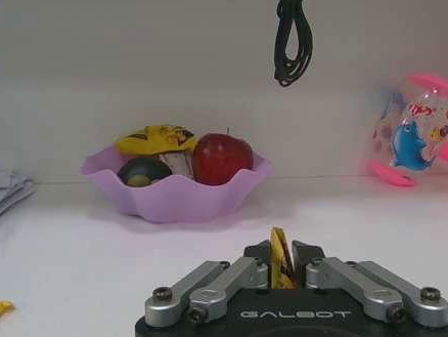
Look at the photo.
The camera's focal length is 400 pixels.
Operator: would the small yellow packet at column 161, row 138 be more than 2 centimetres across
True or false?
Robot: true
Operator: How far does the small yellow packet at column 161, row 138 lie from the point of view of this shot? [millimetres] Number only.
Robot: 478
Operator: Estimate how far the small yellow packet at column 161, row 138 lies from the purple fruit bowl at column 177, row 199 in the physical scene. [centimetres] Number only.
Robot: 10.8
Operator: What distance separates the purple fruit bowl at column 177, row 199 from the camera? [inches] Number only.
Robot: 15.7
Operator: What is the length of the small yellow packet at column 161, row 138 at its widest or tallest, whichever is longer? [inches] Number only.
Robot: 3.6
